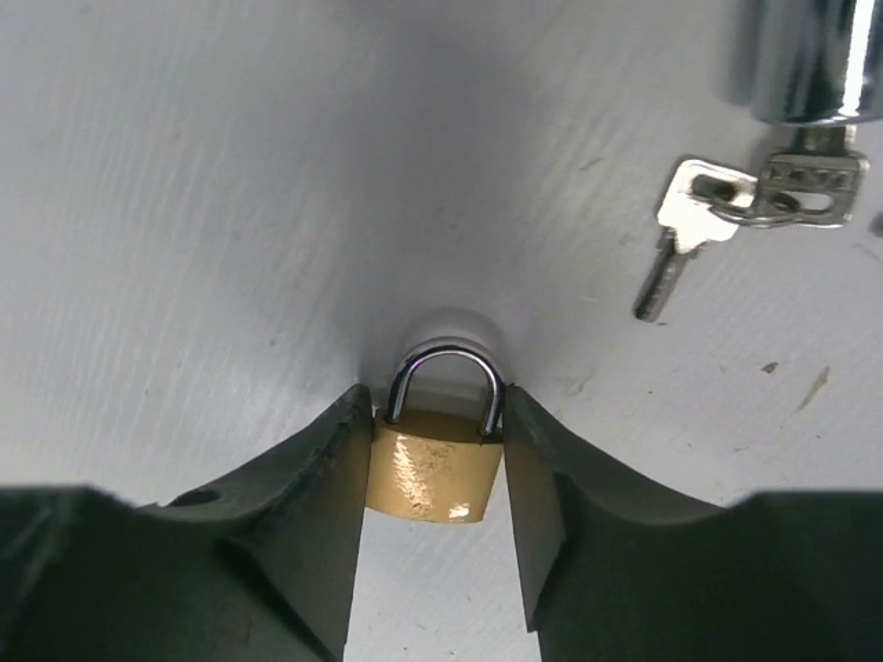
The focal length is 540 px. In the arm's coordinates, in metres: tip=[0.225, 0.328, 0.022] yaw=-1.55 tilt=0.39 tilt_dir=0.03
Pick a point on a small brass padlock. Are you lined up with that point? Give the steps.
Small brass padlock: pixel (433, 461)
Spot straight below the gripper: (438, 393)
Offset right in the image ≈ 0.000 m
Offset up in the image ≈ -0.013 m
Image right, in the arm's axes = (cos(yaw), sin(yaw)) = (cos(-1.55), sin(-1.55)) = (0.021, -1.000)
Image up, in the arm's axes = (-sin(yaw), cos(yaw)) = (1.000, 0.021)
Move = offset right · image right + offset up · image up = 0.000 · (0.021, -1.000) + (-0.013) · (1.000, 0.021) = (-0.013, 0.000) m
Target = tip + move = (0.225, 0.328) + (-0.013, 0.000) = (0.212, 0.328) m
Distance to move = √((-0.013)² + 0.000²) = 0.013 m
Lined up (within 0.02 m)? 0.013 < 0.02, so yes
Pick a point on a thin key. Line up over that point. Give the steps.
Thin key: pixel (700, 182)
Spot straight below the gripper: (438, 393)
Offset right in the image ≈ 0.060 m
Offset up in the image ≈ 0.059 m
Image right, in the arm's axes = (cos(yaw), sin(yaw)) = (cos(-1.55), sin(-1.55)) = (0.021, -1.000)
Image up, in the arm's axes = (-sin(yaw), cos(yaw)) = (1.000, 0.021)
Move = offset right · image right + offset up · image up = 0.060 · (0.021, -1.000) + 0.059 · (1.000, 0.021) = (0.060, -0.059) m
Target = tip + move = (0.225, 0.328) + (0.060, -0.059) = (0.285, 0.269) m
Distance to move = √(0.060² + (-0.059)²) = 0.084 m
Already lined up (within 0.02 m)? 0.084 ≥ 0.02, so no
